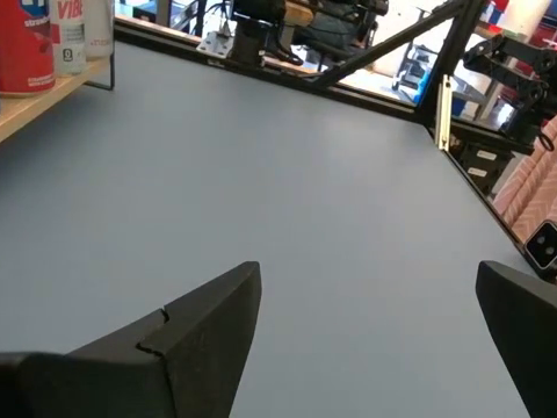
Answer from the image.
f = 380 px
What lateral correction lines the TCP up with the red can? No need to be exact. Approximately 0.24 metres left.
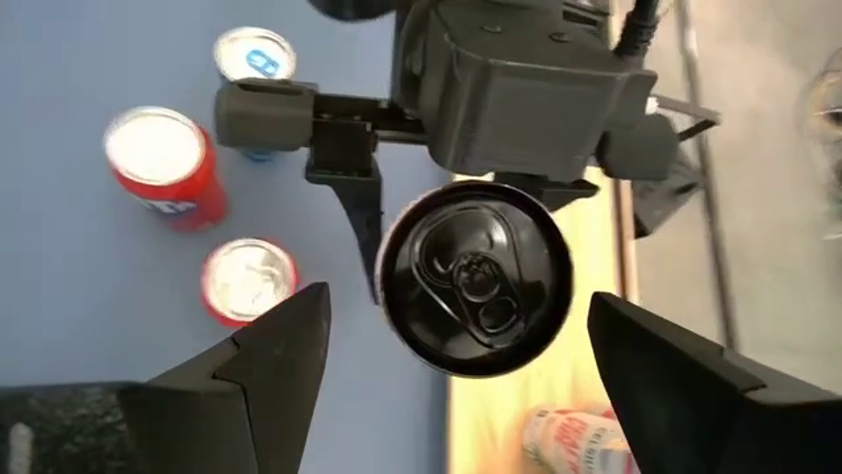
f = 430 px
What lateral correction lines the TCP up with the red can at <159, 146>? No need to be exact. Approximately 0.18 metres left.
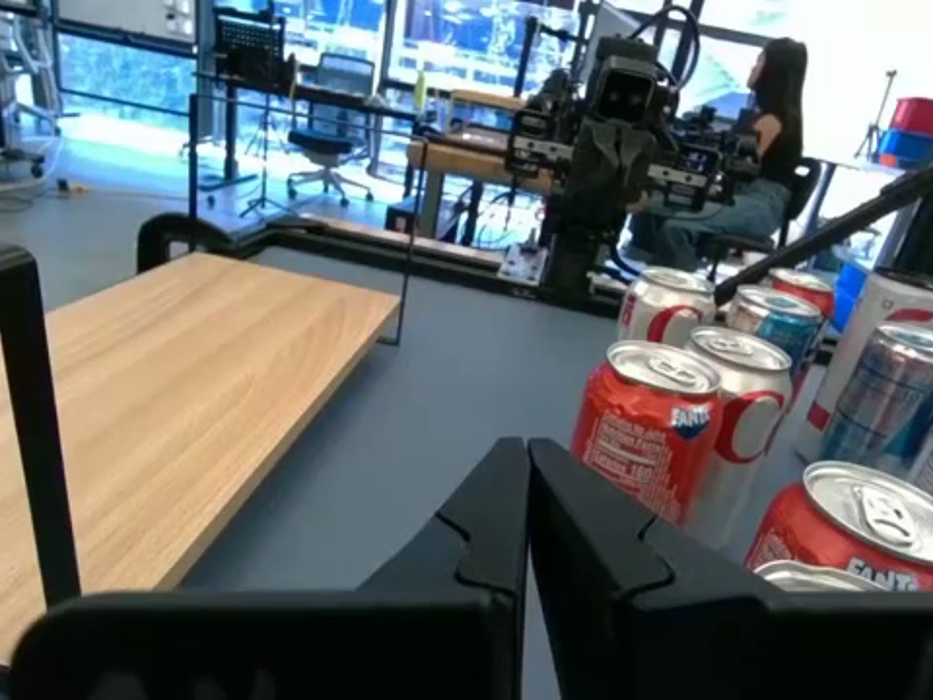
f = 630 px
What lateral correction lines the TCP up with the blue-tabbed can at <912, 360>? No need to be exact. Approximately 0.25 metres right.
